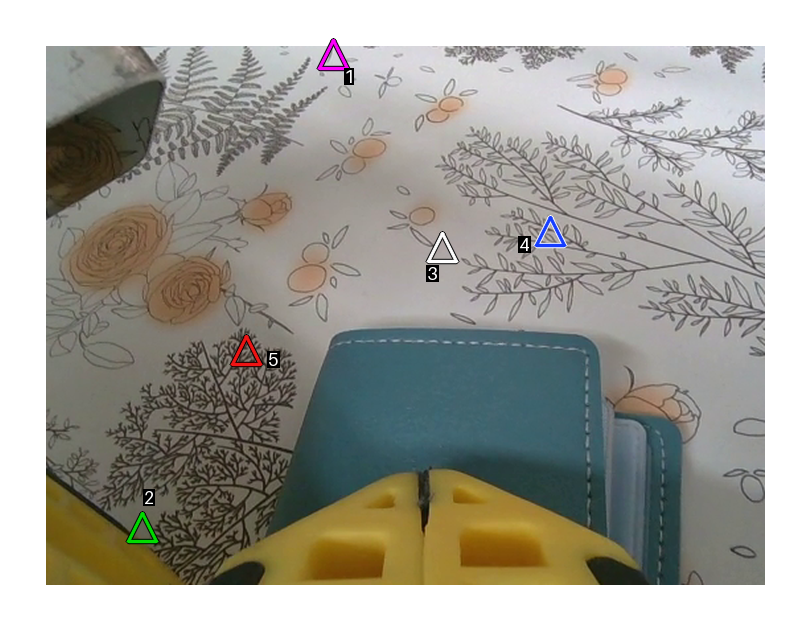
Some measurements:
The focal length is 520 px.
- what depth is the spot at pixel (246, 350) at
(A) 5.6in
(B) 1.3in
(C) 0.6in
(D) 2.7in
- A
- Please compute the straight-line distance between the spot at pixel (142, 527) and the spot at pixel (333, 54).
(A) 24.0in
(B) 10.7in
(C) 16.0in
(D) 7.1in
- D
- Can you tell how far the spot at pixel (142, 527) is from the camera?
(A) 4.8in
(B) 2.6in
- A
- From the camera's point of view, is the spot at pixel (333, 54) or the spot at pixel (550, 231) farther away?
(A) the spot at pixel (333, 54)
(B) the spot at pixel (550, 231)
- A
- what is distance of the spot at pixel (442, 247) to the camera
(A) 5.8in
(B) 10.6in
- A
